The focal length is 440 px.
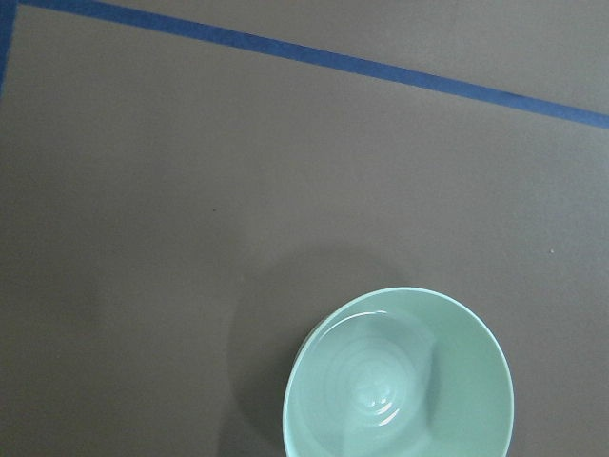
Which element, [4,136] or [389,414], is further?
[389,414]

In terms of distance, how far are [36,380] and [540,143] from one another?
0.323m

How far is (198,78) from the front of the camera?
0.804ft

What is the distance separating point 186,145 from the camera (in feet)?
0.791

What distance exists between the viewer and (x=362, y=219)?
10.22 inches

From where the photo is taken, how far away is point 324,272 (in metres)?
0.253

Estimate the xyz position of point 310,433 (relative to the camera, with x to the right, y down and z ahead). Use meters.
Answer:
(0.003, 0.110, 0.241)

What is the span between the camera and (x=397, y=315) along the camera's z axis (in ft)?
0.830

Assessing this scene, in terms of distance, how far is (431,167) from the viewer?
27.1 cm

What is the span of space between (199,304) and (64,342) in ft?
0.224

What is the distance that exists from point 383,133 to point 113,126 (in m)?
0.151

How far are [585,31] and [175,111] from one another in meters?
0.281

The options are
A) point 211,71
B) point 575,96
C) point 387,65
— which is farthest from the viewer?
point 575,96

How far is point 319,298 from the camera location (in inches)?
9.88

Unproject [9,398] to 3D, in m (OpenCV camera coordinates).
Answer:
(-0.144, 0.082, 0.215)

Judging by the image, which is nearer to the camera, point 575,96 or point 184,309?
point 184,309

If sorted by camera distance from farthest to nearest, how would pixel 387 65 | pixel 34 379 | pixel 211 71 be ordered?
pixel 387 65
pixel 211 71
pixel 34 379

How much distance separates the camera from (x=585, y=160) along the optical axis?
29.5cm

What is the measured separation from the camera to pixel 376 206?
0.262m

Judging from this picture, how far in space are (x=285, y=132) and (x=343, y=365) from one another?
0.444 feet

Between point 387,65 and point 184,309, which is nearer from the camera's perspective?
point 184,309

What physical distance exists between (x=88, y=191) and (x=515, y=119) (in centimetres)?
26.0

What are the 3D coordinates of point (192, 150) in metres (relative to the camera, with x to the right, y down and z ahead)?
(-0.061, -0.044, 0.242)
